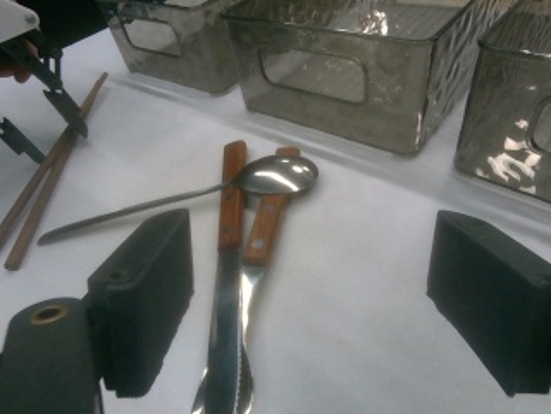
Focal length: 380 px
Can you tell how much farther the camera is from point (x=198, y=207) than from point (x=317, y=244)?
Answer: The gap is 3.6 cm.
Distance of the wooden-handled knife at (x=231, y=199) relative to the spoon at (x=278, y=175)?
Answer: They're about 3.3 cm apart.
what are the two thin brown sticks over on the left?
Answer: they look like a pair of chopsticks.
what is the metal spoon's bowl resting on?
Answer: it's resting on the wooden handles of the other utensils.
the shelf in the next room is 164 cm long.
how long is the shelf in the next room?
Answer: the shelf in the next room is 164 cm long.
What distance separates the spoon at (x=278, y=175) from the camera?
Answer: It's roughly 23.3 cm from the lens.
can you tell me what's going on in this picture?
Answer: a gripper is over a white surface with some utensils lying on it, and a row of see-through grey bins sits behind them.
